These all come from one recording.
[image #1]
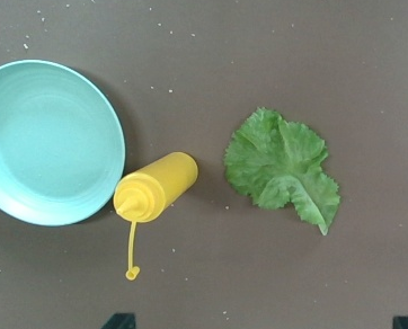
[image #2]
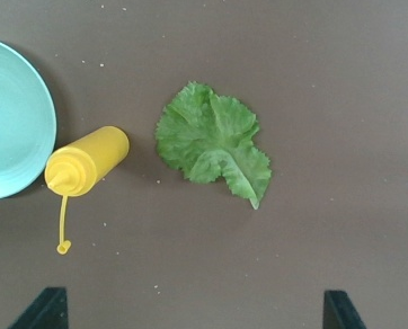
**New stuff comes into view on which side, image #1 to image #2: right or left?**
right

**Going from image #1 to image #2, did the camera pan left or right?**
right

